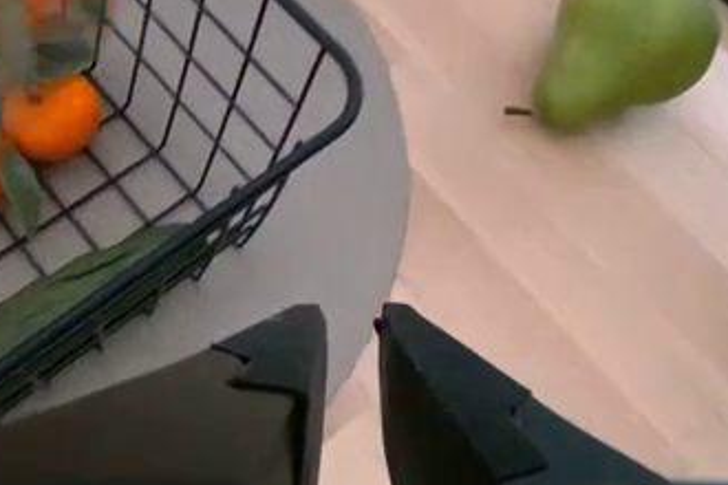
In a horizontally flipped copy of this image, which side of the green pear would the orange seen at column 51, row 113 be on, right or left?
right
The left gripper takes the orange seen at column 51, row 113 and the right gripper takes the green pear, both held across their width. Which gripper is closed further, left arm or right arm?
left arm
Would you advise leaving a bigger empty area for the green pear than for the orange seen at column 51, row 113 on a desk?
yes
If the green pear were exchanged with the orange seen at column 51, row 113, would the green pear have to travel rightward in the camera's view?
no
